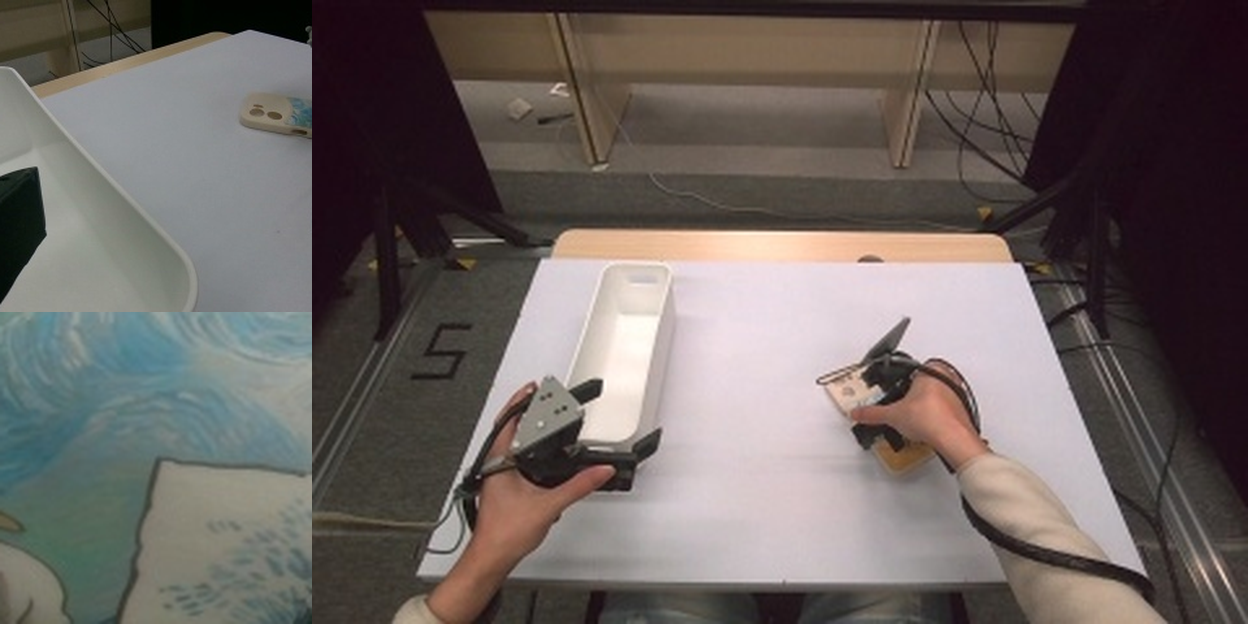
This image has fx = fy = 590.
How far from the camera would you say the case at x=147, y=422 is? about 7.7 centimeters
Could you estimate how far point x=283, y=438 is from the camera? about 7.9 centimeters
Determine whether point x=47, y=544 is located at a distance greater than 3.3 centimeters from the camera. yes
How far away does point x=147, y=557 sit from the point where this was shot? about 7.8 centimeters
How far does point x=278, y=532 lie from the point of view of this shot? about 8.0 centimeters
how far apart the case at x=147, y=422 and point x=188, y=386 about 0.7 centimeters
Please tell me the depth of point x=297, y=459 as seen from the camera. about 8.0 centimeters
